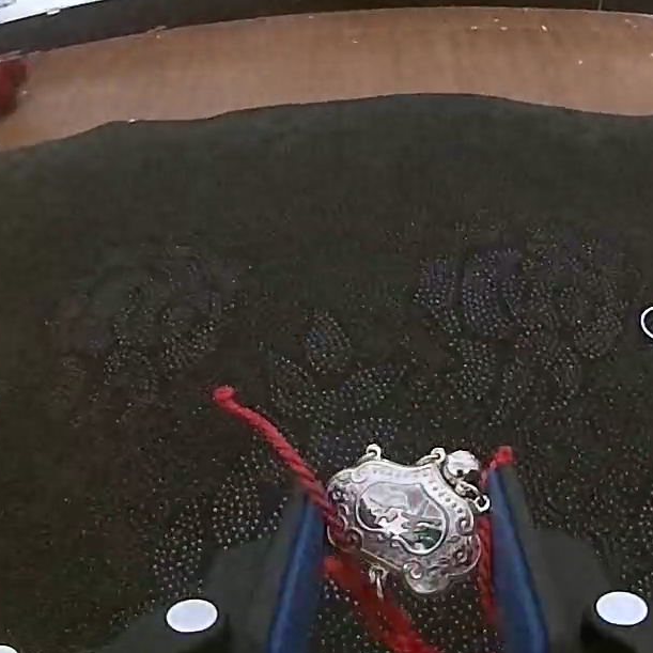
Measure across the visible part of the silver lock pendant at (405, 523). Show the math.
Real size ≈ 2.2 cm
Edges: (403, 585), (407, 465)
Size in the image = √((407 - 403)² + (585 - 465)²) = 120 px
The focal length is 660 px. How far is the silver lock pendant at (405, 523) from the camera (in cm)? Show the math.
Distance = focal length · real size / size in the image = 660 · 2.2 / 120 = 12.1 cm
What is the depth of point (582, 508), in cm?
20.8
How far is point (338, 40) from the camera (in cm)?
128.0
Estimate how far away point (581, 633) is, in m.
0.076
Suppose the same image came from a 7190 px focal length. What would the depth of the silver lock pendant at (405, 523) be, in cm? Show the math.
Distance = focal length · real size / size in the image = 7190 · 2.2 / 120 = 131.8 cm
